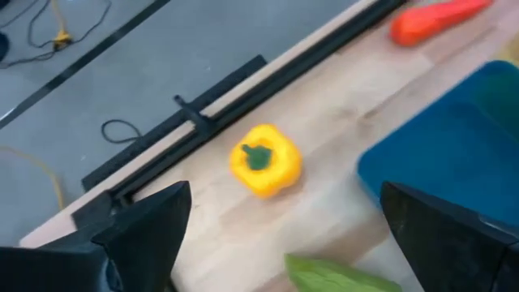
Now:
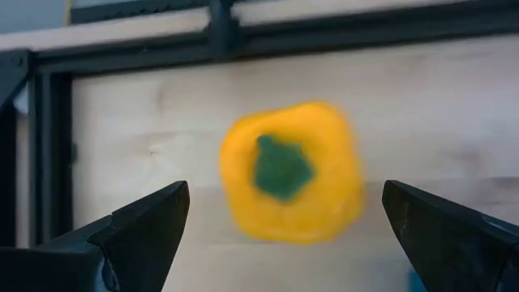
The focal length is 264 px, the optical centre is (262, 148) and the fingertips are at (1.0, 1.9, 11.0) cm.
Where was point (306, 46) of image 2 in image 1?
[245, 109]
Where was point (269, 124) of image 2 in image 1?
[243, 142]
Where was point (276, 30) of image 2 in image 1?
[227, 110]
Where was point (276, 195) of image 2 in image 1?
[262, 169]
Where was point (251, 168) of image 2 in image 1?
[246, 164]
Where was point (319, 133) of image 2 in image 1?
[265, 135]
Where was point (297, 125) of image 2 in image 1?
[255, 137]
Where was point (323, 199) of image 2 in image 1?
[281, 159]
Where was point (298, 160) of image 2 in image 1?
[262, 150]
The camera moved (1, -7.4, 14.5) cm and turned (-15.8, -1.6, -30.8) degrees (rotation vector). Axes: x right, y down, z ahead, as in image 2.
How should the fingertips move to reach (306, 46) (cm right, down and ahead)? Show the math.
In image 1: (245, 109)
Lens distortion: small, but there's too little parallax to triangulate reliably
Depth ≈ 19.2 cm
Right of the camera = (x − centre x) × depth ÷ focal length = (306 − 262) × 19.2 ÷ 264 = 3.2 cm
Down from the camera = (y − centre y) × depth ÷ focal length = (46 − 148) × 19.2 ÷ 264 = -7.4 cm
From the fingertips = (right, down, depth) − fingertips = (3.2, -7.4, 19.2) − (1.0, 1.9, 11.0) = (2.2, -9.3, 8.2) cm
Is that point where the fingertips would close? no
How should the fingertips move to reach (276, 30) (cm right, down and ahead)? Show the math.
In image 1: (227, 110)
Lens distortion: small
With the camera's turn undone = (227, 110) rotated by (15.8, 1.6, 30.8) degrees = (278, 22)
Parallax in y = 22 − 30 = -8 px, too small to triangulate
Depth ≈ 19.2 cm
Right of the camera = (x − centre x) × depth ÷ focal length = (276 − 262) × 19.2 ÷ 264 = 1.0 cm
Down from the camera = (y − centre y) × depth ÷ focal length = (30 − 148) × 19.2 ÷ 264 = -8.6 cm
From the fingertips = (right, down, depth) − fingertips = (1.0, -8.6, 19.2) − (1.0, 1.9, 11.0) = (0.0, -10.5, 8.2) cm
Is that point where the fingertips would close? no
